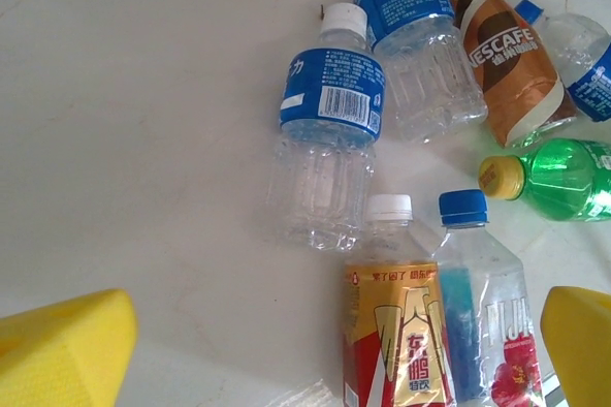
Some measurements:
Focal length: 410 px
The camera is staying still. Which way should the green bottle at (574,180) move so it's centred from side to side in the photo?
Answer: Left.
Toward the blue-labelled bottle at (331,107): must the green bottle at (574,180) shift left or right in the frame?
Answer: Left.
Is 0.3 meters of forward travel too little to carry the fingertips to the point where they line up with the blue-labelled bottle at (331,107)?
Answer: Nope.
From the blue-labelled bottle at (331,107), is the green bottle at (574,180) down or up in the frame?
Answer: Down.
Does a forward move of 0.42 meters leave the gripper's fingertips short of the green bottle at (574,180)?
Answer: Nope.
